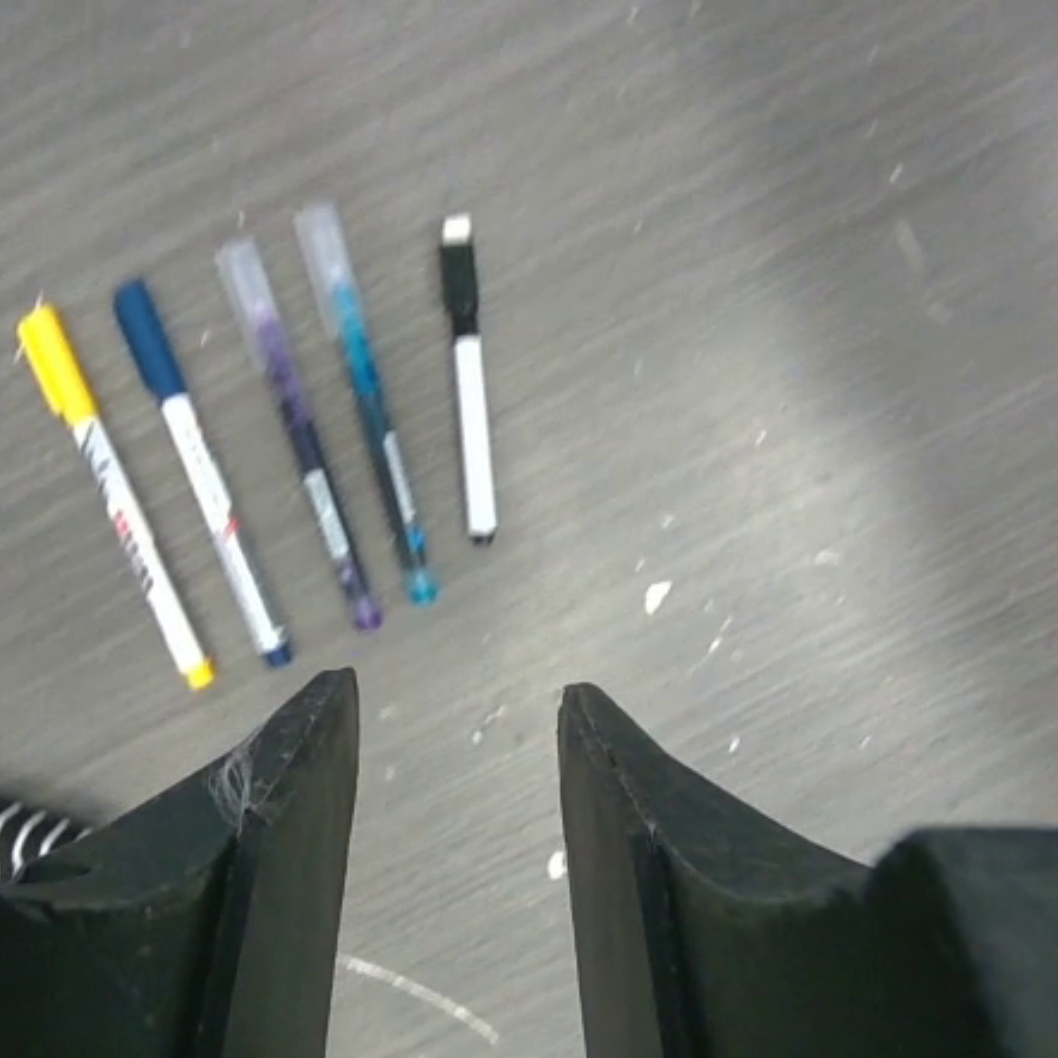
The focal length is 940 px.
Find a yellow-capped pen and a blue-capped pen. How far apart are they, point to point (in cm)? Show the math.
Yellow-capped pen: at (39, 333), depth ≈ 31.5 cm
Blue-capped pen: at (321, 238), depth ≈ 32.0 cm
Gap across the image ≈ 10.1 cm
Depth gap = 32.0 − 31.5 = 0.5 cm
Distance = √(gap across the image² + depth gap²) = √(10.1² + 0.5²) = 10.1 cm
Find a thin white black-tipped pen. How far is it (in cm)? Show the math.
Location: (458, 274)
Opposite edges: (453, 216), (481, 545)
Size in the image = √((481 − 453)² + (545 − 216)²) = 330 px
Physical size ≈ 11.2 cm
Depth = focal length × physical size / size in the image = 940 × 11.2 / 330 = 31.9 cm
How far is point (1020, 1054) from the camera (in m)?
0.033
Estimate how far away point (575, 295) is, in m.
0.329
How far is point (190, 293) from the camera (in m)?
0.325
